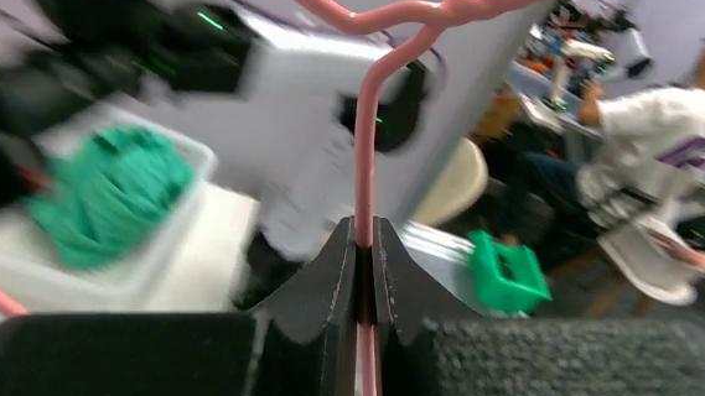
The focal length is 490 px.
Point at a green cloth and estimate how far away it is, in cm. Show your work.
Pixel: (115, 188)
Edges: (47, 234), (175, 149)
Size in the image = sqrt((175 - 47)^2 + (234 - 149)^2) = 154 px
Real size ≈ 21.1 cm
Distance from the camera = focal length * real size / size in the image = 490 * 21.1 / 154 = 67.1 cm
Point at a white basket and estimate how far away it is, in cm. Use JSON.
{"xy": [16, 274], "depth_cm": 54.0}
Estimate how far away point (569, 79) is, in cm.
241.9
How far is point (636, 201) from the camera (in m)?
1.919
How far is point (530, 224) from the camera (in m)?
2.535
